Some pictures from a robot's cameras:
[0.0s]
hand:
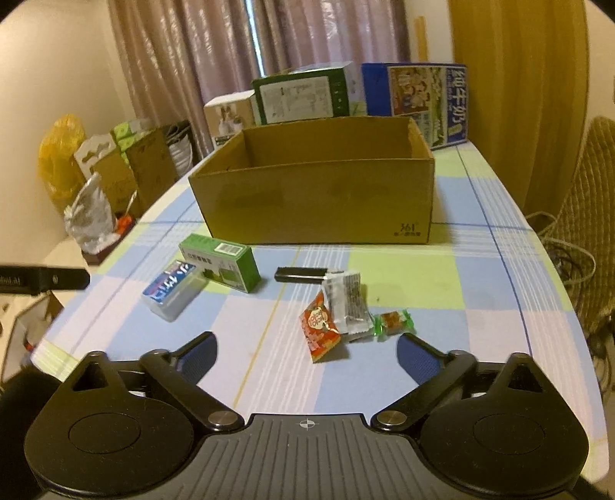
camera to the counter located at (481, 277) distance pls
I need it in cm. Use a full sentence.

From the lens, the counter located at (481, 277) is about 32.1 cm away.

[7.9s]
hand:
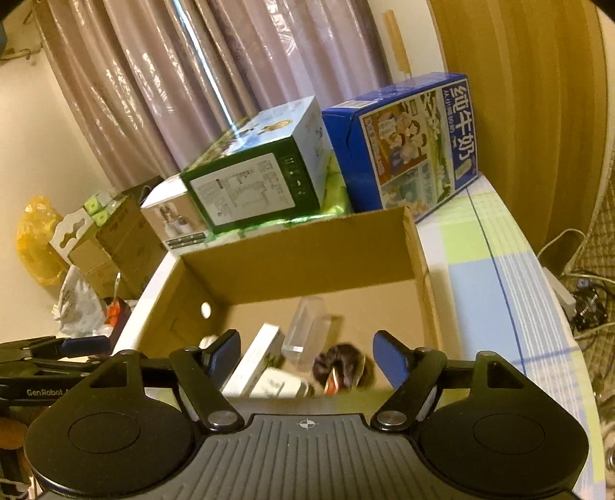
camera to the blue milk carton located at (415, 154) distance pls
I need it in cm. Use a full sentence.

The camera's distance to the blue milk carton located at (415, 154) comes out to 40.5 cm.

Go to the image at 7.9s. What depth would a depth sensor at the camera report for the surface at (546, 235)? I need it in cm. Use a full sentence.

The surface at (546, 235) appears at a camera distance of 62.5 cm.

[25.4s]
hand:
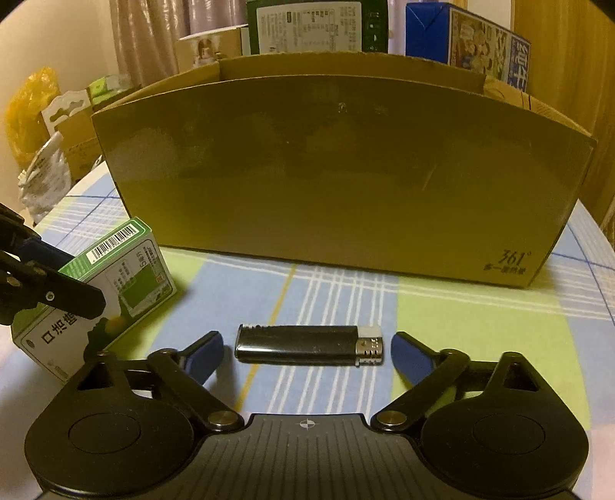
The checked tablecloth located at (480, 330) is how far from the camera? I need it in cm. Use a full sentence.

The checked tablecloth located at (480, 330) is at a depth of 15.9 cm.

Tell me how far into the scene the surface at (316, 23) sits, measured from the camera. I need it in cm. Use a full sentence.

Measured from the camera, the surface at (316, 23) is 29.0 cm away.

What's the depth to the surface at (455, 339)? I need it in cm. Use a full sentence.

The distance between the lens and the surface at (455, 339) is 15.6 cm.

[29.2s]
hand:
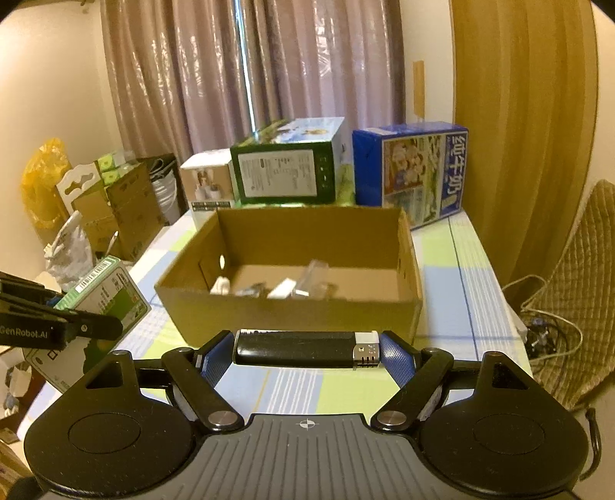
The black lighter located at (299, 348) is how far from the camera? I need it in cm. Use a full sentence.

The distance between the lens and the black lighter located at (299, 348) is 13.4 cm.

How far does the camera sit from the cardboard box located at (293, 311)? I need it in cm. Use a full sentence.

The cardboard box located at (293, 311) sits 31.8 cm from the camera.

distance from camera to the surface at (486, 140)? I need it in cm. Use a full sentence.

The image puts the surface at (486, 140) at a depth of 58.3 cm.

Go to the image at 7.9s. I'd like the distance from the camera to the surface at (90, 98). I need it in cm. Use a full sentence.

The distance from the camera to the surface at (90, 98) is 119.5 cm.

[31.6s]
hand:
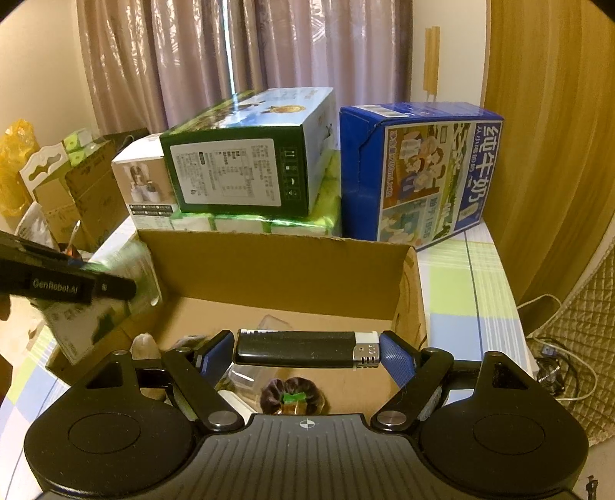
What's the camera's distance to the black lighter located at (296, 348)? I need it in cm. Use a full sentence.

The black lighter located at (296, 348) lies at roughly 13.5 cm from the camera.

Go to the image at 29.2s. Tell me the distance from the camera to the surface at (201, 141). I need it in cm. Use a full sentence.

From where the picture was taken, the surface at (201, 141) is about 154.1 cm away.

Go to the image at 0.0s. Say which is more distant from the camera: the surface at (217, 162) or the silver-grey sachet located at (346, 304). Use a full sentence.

Of the surface at (217, 162) and the silver-grey sachet located at (346, 304), the more remote from the camera is the surface at (217, 162).

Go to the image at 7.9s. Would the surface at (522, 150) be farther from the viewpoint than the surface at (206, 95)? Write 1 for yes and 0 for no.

0

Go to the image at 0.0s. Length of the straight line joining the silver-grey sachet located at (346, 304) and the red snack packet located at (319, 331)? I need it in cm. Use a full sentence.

The red snack packet located at (319, 331) lies at a distance from the silver-grey sachet located at (346, 304) of about 4.3 cm.

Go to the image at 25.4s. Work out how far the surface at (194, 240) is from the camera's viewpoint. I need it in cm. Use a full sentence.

Along the camera's viewing axis, the surface at (194, 240) is 21.4 cm out.

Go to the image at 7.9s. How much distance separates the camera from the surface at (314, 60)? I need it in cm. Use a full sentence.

Judging by eye, the surface at (314, 60) is 106.6 cm from the camera.

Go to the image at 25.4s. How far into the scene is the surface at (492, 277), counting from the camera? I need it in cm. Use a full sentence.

The surface at (492, 277) has a depth from the camera of 17.7 cm.

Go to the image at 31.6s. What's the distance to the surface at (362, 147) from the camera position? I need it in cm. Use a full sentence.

The image puts the surface at (362, 147) at a depth of 33.0 cm.

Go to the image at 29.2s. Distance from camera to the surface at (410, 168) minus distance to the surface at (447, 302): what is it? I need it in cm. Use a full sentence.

The surface at (410, 168) is farther from the camera than the surface at (447, 302) by 8.1 cm.

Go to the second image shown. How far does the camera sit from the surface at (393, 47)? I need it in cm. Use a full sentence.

The camera's distance to the surface at (393, 47) comes out to 68.6 cm.

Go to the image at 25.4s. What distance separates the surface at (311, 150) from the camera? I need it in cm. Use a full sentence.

The camera's distance to the surface at (311, 150) comes out to 14.2 cm.

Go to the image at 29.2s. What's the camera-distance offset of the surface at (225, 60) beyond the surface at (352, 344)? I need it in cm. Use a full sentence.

Relative to the camera, the surface at (225, 60) is deeper than the surface at (352, 344) by 108.4 cm.

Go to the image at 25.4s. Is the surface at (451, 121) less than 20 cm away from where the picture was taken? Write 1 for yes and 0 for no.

1

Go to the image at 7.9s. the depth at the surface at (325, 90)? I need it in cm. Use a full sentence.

The surface at (325, 90) sits 116.5 cm from the camera.

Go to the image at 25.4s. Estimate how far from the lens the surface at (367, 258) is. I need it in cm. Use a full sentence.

The estimated depth of the surface at (367, 258) from the camera is 19.0 cm.

